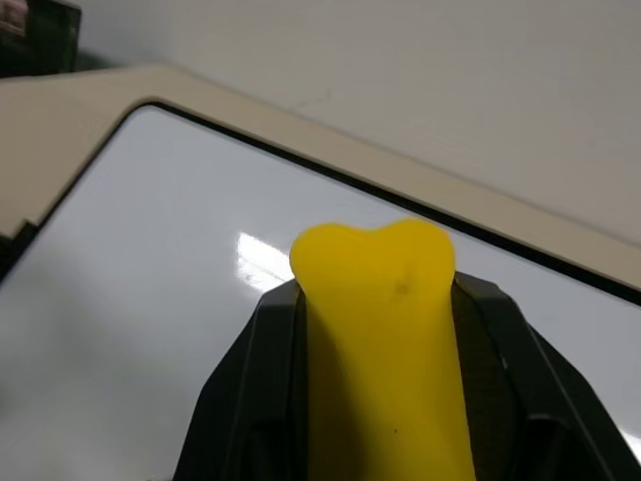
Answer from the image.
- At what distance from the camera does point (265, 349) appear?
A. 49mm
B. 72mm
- B
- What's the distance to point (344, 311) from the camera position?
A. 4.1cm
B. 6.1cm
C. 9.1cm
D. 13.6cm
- C
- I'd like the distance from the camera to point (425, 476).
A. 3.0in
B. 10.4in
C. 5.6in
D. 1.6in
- A
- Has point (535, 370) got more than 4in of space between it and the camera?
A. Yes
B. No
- B
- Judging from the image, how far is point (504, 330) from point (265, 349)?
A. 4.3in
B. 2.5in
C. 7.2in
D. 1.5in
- D
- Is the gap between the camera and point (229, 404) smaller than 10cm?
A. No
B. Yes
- B
